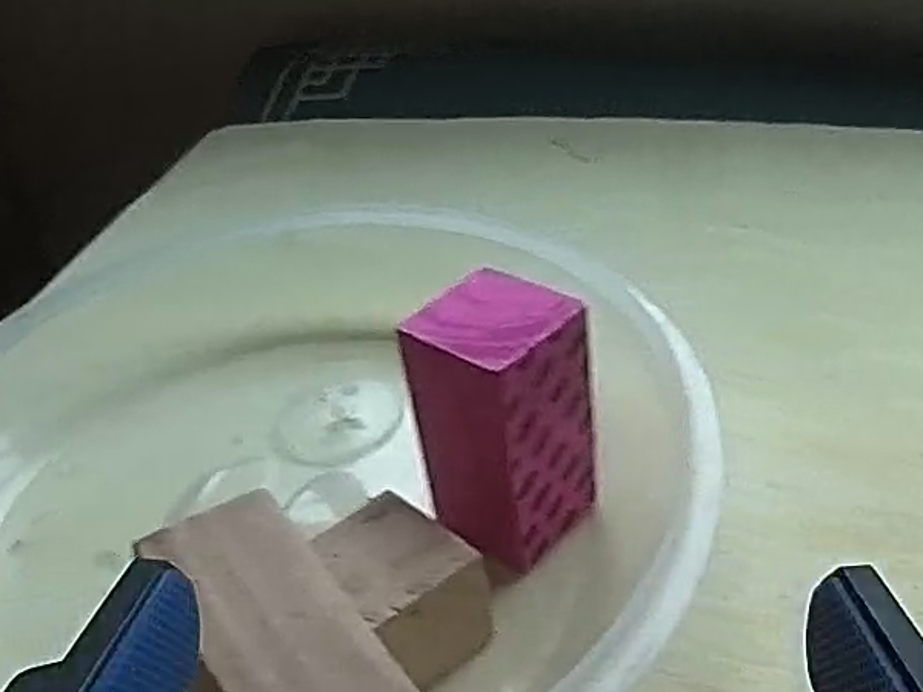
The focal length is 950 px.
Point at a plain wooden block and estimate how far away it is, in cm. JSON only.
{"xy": [414, 577], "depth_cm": 17.8}
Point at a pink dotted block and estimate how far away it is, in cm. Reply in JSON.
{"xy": [499, 348], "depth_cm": 18.7}
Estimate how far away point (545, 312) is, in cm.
19.4
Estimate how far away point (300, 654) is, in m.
0.154
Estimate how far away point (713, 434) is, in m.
0.197
